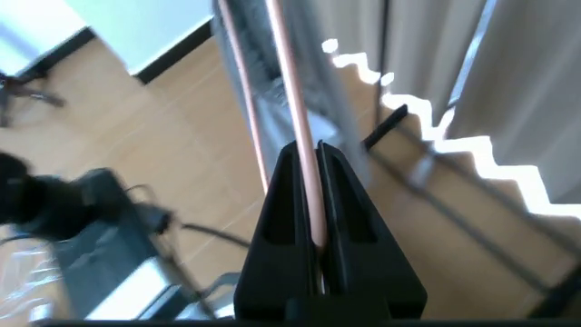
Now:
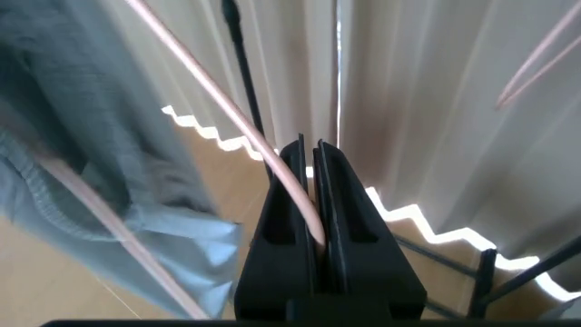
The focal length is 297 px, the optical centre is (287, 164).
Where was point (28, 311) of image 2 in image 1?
[161, 173]
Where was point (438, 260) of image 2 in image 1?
[540, 228]
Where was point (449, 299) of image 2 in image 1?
[540, 269]
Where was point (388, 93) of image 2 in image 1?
[552, 22]
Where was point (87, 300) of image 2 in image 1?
[201, 176]
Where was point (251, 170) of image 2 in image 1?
[356, 95]
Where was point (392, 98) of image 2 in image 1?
[555, 30]
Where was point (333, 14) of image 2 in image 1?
out of view
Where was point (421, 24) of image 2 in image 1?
out of view
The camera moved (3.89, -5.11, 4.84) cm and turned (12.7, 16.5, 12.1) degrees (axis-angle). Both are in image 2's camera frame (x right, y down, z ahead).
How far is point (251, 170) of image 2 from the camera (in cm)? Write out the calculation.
In image 1: (356, 95)
Lens distortion: small
Corrected for the turn = (356, 95) rotated by (-12.7, -16.5, -12.1) degrees = (260, 159)
Disparity in y = 159 - 170 = -11 px
Pixels from centre = 159 - 164 = -5 px
Depth = (focal length * move down - pixels from centre * move ahead) / disparity = (297 * (-5.11) - (-5) * 4.84) / (-11) = (-1517.67 - (-24.2)) / (-11) = -1493.47 / (-11) = 135.8 cm
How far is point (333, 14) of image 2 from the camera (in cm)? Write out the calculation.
In image 1: out of view, so can't triangulate
Depth by eye ~ 65.2 cm
